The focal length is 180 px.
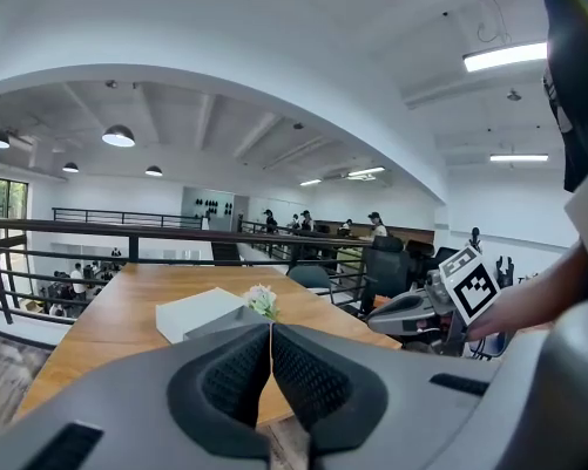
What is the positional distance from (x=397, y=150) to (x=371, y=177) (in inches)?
127.84

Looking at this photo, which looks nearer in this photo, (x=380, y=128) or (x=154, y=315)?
(x=154, y=315)

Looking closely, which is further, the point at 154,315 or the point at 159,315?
the point at 154,315

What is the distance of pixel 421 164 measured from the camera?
10.264 feet

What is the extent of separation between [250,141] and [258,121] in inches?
35.40

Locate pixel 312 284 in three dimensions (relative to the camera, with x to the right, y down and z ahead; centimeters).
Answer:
(15.5, 39.5, 139.6)

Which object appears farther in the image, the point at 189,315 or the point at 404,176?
the point at 404,176

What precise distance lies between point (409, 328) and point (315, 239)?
154.3 centimetres

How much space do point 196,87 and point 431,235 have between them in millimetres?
6182

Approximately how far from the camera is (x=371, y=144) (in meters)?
2.12

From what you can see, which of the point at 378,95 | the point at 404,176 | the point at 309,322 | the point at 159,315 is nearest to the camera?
the point at 159,315

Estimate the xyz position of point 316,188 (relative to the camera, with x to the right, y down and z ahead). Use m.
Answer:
(0.842, -1.740, 6.480)

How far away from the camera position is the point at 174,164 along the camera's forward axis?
4.87 m

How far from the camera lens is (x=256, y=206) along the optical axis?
239.34 inches

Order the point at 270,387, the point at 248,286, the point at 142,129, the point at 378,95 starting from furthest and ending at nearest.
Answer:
the point at 142,129
the point at 378,95
the point at 248,286
the point at 270,387

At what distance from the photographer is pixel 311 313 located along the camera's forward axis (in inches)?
28.75

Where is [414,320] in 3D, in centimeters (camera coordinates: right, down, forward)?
(17.2, 11.8, 21.4)

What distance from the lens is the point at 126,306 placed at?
450 millimetres

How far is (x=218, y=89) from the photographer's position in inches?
47.44

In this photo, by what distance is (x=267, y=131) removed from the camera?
443.0cm

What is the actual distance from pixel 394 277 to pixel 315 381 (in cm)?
221.3

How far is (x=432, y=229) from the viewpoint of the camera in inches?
181.65

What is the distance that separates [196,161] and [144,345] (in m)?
6.43
